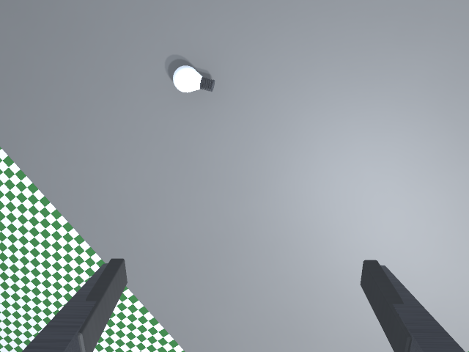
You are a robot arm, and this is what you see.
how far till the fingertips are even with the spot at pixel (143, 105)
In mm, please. 315
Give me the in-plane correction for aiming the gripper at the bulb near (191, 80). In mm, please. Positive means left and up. [+56, +44]
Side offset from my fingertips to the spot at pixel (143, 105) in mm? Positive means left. +119
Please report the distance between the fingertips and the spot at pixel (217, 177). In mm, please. 316
